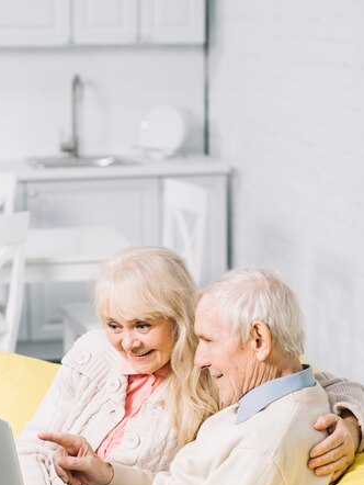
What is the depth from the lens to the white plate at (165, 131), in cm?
579.3
